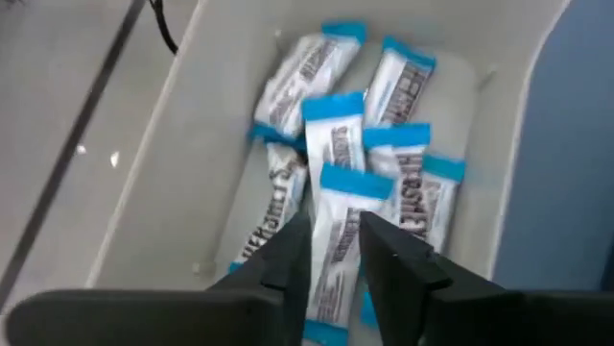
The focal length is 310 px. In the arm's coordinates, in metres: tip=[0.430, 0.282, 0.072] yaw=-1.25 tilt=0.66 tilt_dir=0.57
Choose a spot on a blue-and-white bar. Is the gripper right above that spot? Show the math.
Blue-and-white bar: at (335, 239)
Spot straight below the gripper: (344, 237)
Offset right in the image ≈ -0.004 m
Offset up in the image ≈ -0.001 m
Image right, in the arm's axes = (cos(yaw), sin(yaw)) = (cos(-1.25), sin(-1.25)) = (0.315, -0.949)
Image up, in the arm's axes = (-sin(yaw), cos(yaw)) = (0.949, 0.315)
Move = offset right × image right + offset up × image up = -0.004 × (0.315, -0.949) + (-0.001) × (0.949, 0.315) = (-0.002, 0.003) m
Goal = tip + move = (0.430, 0.282) + (-0.002, 0.003) = (0.428, 0.285) m
Length of the move = √((-0.002)² + 0.003²) = 0.004 m
Lined up (within 0.02 m)? 0.004 < 0.02, so yes
